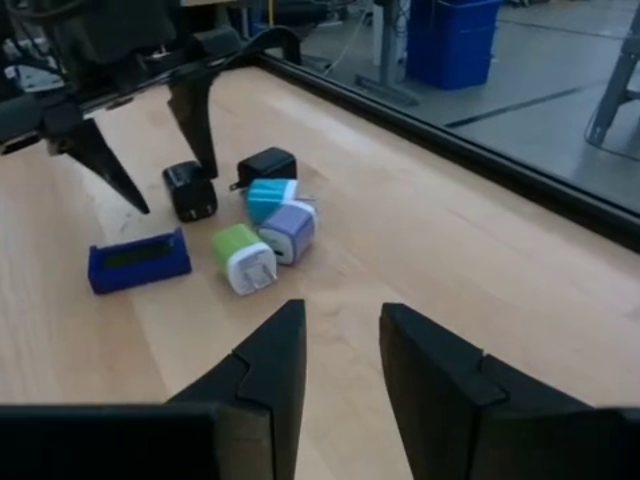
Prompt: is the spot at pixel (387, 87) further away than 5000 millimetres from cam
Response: No

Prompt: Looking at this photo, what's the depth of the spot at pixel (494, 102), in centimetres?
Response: 301.5 centimetres

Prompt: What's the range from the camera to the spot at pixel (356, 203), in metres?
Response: 0.354 metres

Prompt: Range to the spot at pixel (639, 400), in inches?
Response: 8.2 inches

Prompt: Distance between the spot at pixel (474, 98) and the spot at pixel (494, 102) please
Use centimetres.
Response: 13.7 centimetres

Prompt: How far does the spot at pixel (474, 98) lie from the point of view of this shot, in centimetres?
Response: 307.4 centimetres

